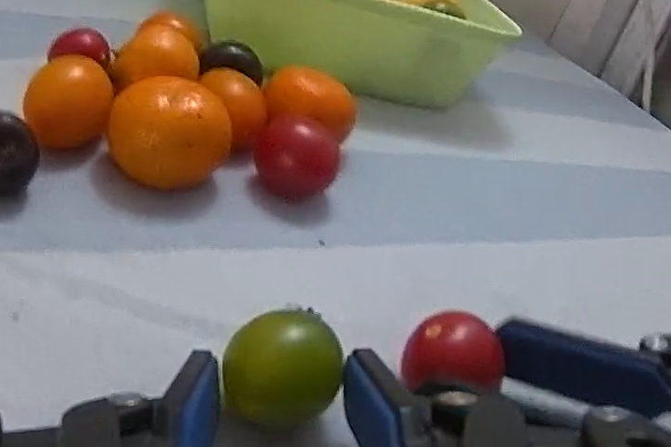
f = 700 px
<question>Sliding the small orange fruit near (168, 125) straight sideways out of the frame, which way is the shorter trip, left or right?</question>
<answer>left</answer>
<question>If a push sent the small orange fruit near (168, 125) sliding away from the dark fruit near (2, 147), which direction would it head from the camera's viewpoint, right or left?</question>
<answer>right</answer>
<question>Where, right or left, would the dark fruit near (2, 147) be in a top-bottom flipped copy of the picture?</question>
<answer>left</answer>
